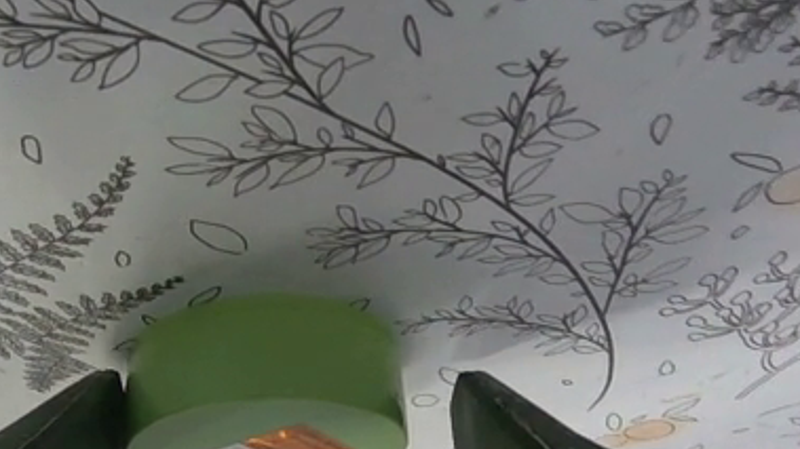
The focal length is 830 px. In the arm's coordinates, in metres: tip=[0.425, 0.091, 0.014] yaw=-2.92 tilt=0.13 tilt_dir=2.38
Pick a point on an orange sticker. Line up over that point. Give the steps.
Orange sticker: at (298, 445)
Where the gripper would land: (281, 382)
Error right in the image ~ 0.002 m
Error up in the image ~ -0.003 m
Image right, in the arm's axes = (cos(yaw), sin(yaw)) = (cos(-2.92), sin(-2.92)) = (-0.976, -0.220)
Image up, in the arm's axes = (-sin(yaw), cos(yaw)) = (0.220, -0.976)
Move = error right * image right + error up * image up = 0.002 * (-0.976, -0.220) + (-0.003) * (0.220, -0.976) = (-0.003, 0.002) m
Target = tip + move = (0.425, 0.091) + (-0.003, 0.002) = (0.422, 0.093) m
Distance to move = sqrt((-0.003)**2 + 0.002**2) = 0.004 m
Already lined up (within 0.02 m)? 0.004 < 0.02, so yes
